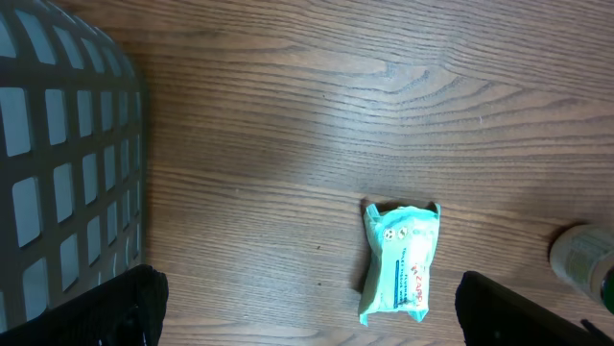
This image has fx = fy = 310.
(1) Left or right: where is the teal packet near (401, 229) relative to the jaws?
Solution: right
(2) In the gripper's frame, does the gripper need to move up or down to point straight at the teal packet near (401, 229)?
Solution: down
